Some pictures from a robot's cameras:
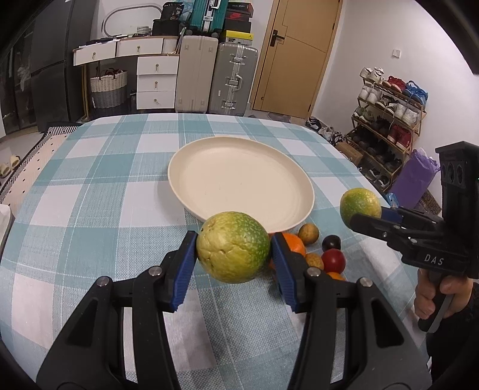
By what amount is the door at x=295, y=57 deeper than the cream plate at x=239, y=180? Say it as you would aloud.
One hundred fifty-six centimetres

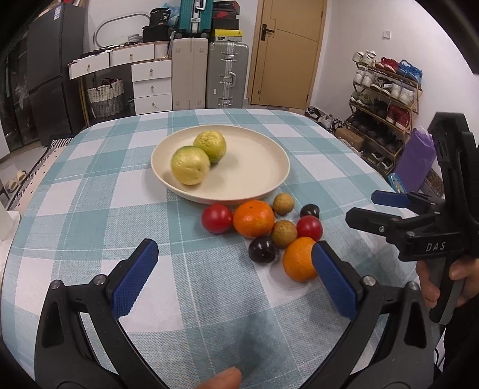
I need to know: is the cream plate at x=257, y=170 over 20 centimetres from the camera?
Yes

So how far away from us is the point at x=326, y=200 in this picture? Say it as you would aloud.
Twenty-seven centimetres

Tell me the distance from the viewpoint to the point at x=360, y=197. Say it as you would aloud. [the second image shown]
Twenty-nine centimetres

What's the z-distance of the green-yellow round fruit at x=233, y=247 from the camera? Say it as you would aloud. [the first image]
Ten centimetres

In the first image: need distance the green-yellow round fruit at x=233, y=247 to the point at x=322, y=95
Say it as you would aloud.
Two hundred ninety centimetres

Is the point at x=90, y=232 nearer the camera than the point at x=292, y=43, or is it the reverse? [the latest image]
The point at x=90, y=232

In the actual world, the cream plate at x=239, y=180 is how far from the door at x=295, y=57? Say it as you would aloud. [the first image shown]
Two hundred forty-three centimetres

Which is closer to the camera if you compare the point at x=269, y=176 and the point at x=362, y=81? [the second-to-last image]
The point at x=269, y=176

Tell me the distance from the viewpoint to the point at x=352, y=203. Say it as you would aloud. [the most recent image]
Twenty-seven centimetres

